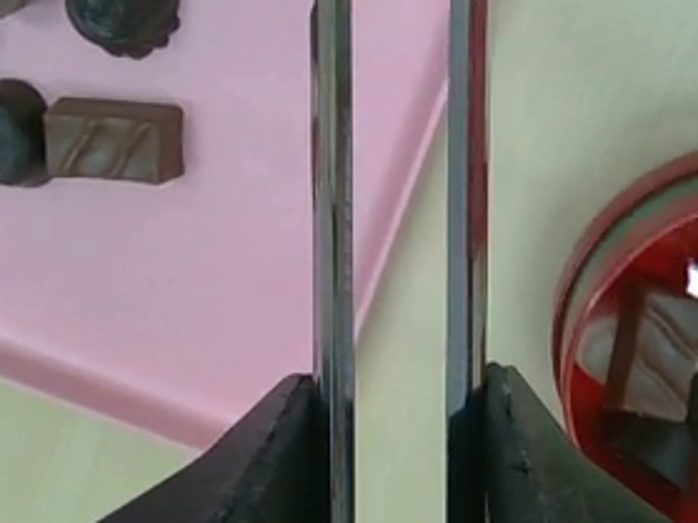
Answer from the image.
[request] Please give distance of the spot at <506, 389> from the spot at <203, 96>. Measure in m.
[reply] About 0.169 metres.
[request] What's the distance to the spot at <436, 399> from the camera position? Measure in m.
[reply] About 0.300 metres.
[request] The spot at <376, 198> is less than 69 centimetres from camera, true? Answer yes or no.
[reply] Yes.
